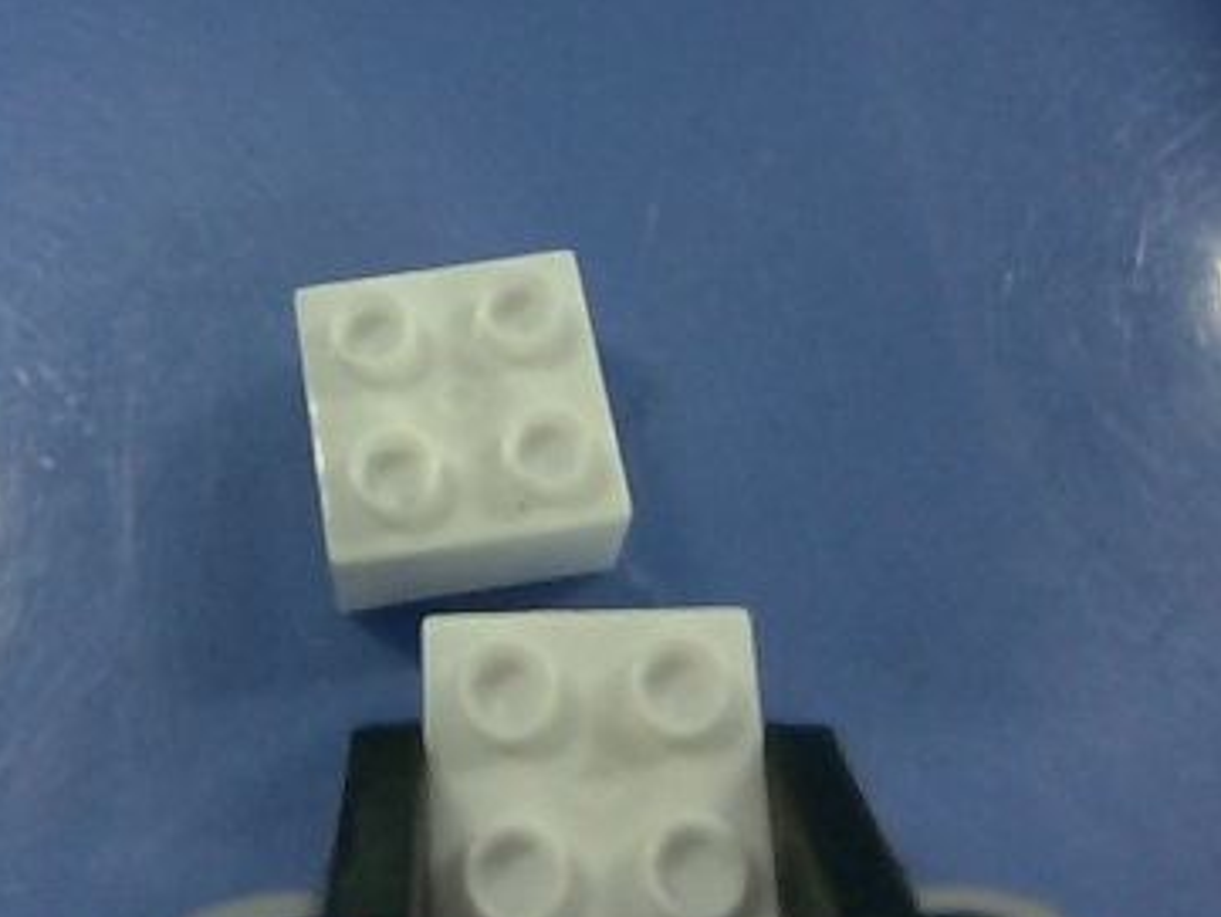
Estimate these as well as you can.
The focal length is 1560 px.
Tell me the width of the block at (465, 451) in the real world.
My estimate is 3.1 cm.
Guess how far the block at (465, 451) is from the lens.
Close to 16.5 cm.
